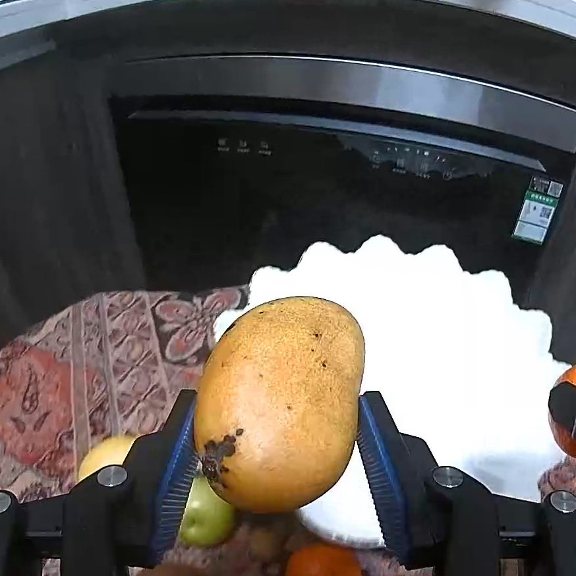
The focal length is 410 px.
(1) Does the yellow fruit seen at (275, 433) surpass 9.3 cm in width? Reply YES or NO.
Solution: NO.
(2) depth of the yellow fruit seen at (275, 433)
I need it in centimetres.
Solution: 9.0
